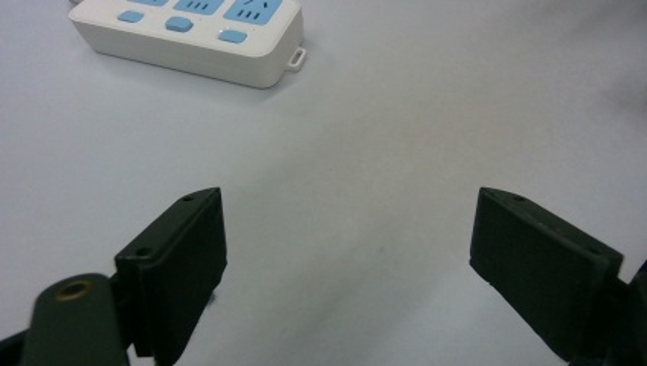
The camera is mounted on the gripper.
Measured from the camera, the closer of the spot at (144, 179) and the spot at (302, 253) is the spot at (302, 253).
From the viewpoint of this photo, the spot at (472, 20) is 27.8 cm away.
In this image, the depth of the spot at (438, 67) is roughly 24.5 cm.
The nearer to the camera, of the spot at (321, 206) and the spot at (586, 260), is the spot at (586, 260).
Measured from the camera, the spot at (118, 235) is 17.8 cm away.
